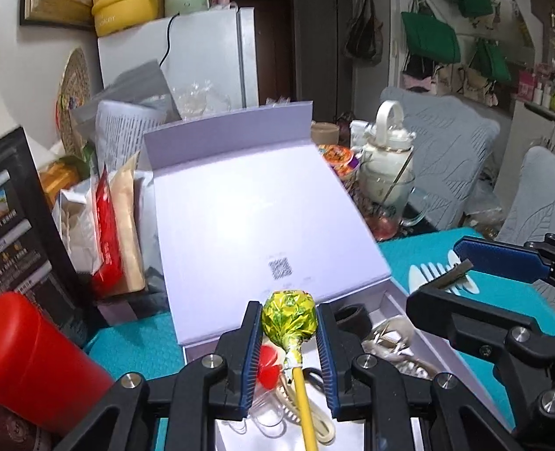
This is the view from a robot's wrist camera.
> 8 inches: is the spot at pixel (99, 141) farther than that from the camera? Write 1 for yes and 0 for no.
1
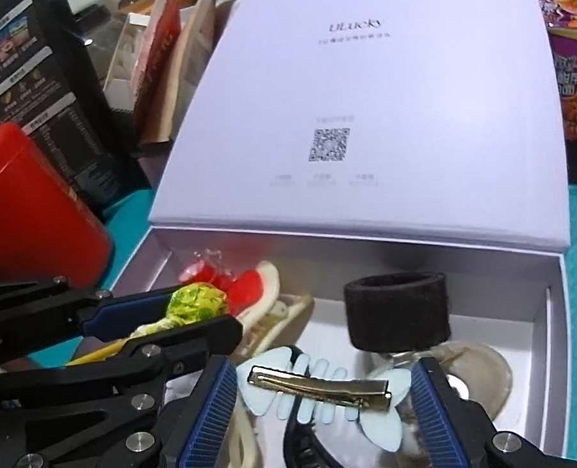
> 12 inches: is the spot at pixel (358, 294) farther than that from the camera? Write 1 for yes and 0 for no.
0
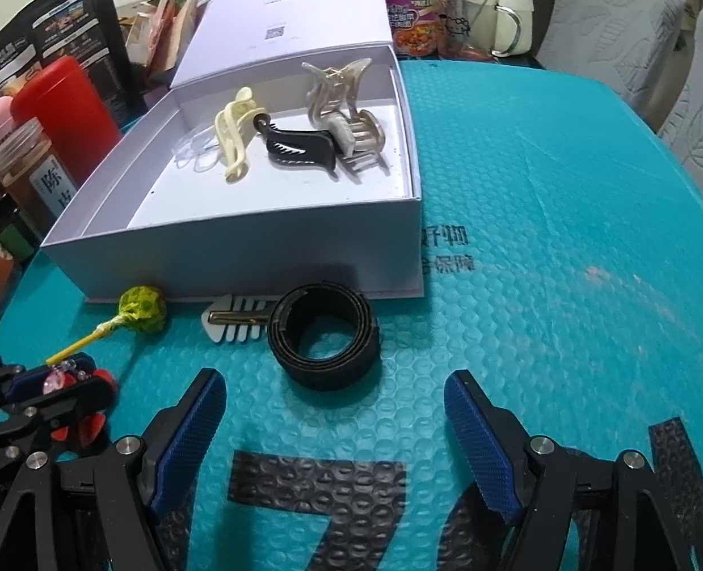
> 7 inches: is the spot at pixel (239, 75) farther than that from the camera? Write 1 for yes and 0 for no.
1
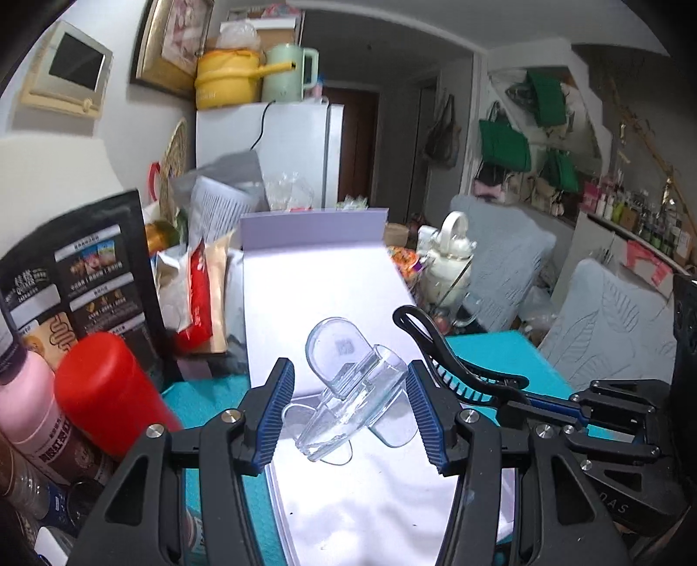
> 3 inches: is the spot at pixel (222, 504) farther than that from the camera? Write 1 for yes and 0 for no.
0
